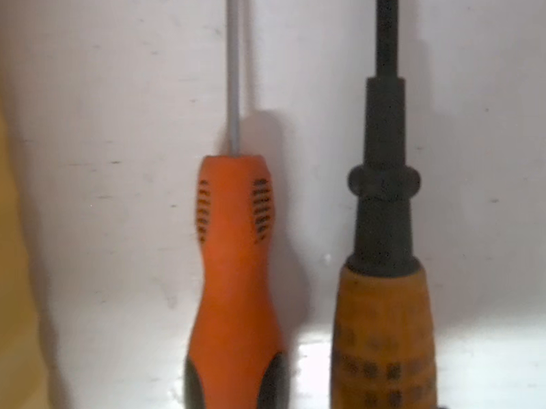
(1) Say the depth of the orange screwdriver at pixel (234, 277). Measure in inches. Digits only.
Solution: 4.4
(2) Between the spot at pixel (425, 119) and the orange screwdriver at pixel (234, 277), how far is it, in inches? Digits only.
Solution: 2.3
(3) how far is it the spot at pixel (339, 144) to the spot at pixel (233, 196)
Measure in inches. Digits only.
Solution: 1.2
(4) Using depth, how far is the spot at pixel (29, 280) from the spot at pixel (214, 363), in inches? Digits only.
Solution: 2.1
(5) Say how far the spot at pixel (384, 351) is from the spot at pixel (486, 186). Measure in inches. Digits only.
Solution: 1.8
(6) If I'm looking through this camera, how far away is the spot at pixel (425, 119), in inches? Digits only.
Solution: 4.3
(7) Depth to the spot at pixel (233, 196), please. Measure in inches. Digits only.
Solution: 4.2
(8) In this picture, how far from the camera is the spot at pixel (339, 144), in inches? Digits only.
Solution: 4.5
